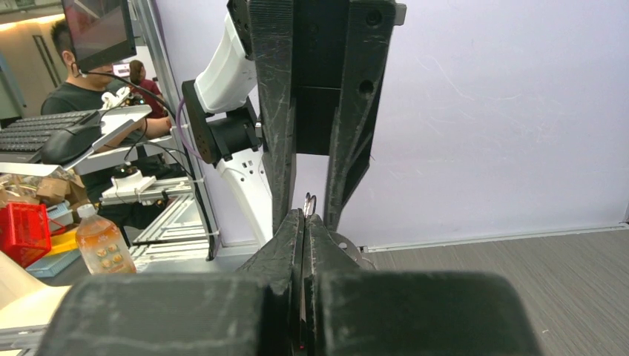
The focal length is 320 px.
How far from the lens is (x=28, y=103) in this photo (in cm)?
357.2

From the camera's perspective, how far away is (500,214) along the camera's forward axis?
780mm

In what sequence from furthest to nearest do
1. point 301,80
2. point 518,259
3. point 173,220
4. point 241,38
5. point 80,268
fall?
1. point 80,268
2. point 173,220
3. point 518,259
4. point 241,38
5. point 301,80

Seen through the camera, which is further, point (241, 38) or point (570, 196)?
point (570, 196)

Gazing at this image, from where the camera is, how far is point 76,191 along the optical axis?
2.828 m

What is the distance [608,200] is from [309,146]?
88.5cm

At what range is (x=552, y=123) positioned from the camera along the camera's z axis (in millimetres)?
686

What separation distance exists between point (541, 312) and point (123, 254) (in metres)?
0.826

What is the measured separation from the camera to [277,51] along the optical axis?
160 mm

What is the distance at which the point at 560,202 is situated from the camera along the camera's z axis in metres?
0.759

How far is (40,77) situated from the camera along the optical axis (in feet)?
11.483

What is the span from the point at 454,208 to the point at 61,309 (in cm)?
83.9

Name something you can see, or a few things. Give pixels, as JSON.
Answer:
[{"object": "ring", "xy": [309, 202]}]

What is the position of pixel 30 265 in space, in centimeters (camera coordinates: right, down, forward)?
(-213.0, 63.1, 240.8)

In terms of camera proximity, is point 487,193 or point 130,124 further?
point 487,193

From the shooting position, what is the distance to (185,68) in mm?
680

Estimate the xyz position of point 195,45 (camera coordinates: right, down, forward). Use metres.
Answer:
(-0.239, -0.283, 0.661)

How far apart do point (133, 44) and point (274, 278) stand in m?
0.584
